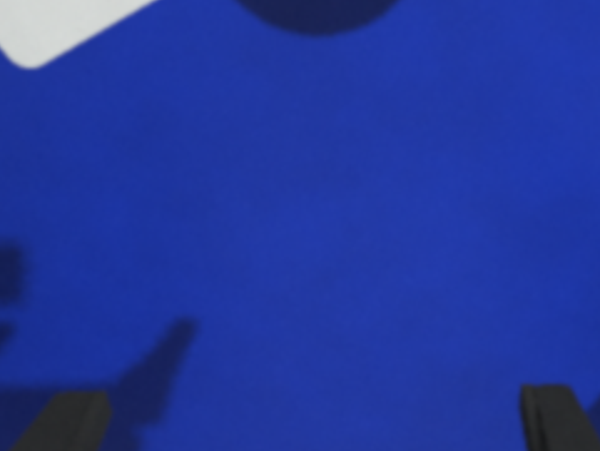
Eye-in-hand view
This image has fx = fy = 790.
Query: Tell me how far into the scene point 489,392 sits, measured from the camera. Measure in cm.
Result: 45.8
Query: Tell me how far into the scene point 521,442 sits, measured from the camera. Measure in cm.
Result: 48.0
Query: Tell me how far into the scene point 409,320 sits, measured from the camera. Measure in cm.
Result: 43.1
